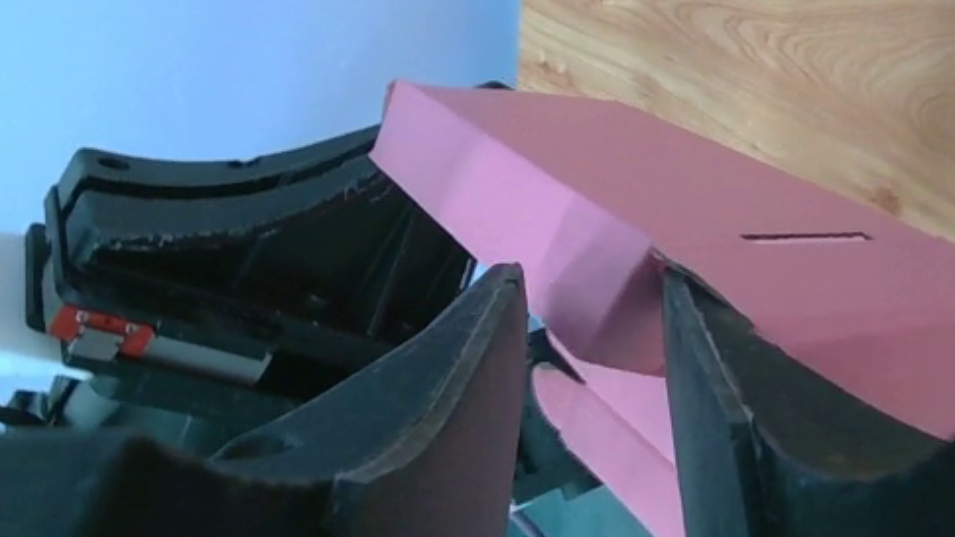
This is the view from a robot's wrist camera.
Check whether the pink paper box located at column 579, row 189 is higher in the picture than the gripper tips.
yes
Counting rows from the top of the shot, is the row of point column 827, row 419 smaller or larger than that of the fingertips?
larger
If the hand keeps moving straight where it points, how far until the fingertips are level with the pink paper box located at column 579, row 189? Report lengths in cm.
2.2 cm
